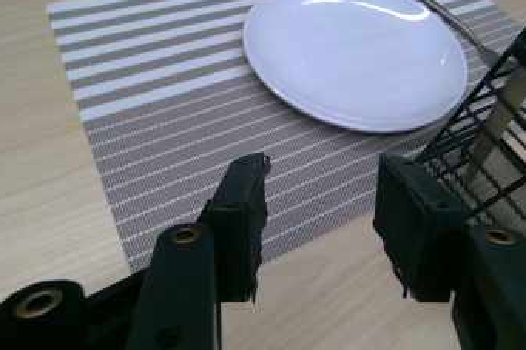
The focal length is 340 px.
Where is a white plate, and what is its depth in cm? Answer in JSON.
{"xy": [355, 53], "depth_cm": 30.9}
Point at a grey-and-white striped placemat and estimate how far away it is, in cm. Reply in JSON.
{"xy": [179, 111], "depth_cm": 25.6}
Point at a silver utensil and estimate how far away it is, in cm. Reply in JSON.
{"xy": [449, 19], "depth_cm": 35.8}
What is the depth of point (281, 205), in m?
0.23
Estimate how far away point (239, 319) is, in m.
0.19
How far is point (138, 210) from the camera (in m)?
0.21
